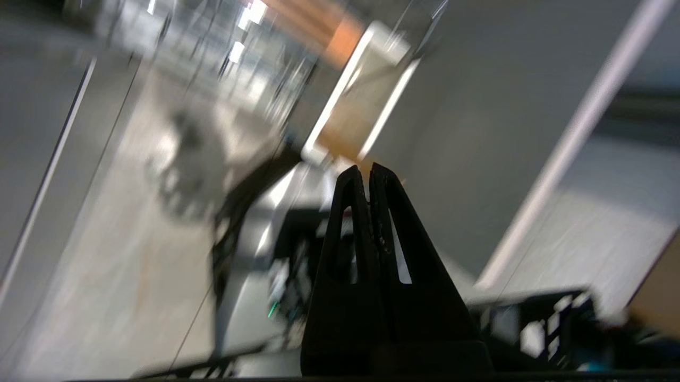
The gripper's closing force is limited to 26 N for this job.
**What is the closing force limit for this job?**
26 N

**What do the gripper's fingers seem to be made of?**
They seem to be made of black plastic.

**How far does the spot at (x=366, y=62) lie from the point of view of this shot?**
The camera is 41.9 centimeters from the spot at (x=366, y=62).

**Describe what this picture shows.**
A blurry, tilted view of an indoor space with grey surfaces, dark equipment and a closed black gripper in the foreground.

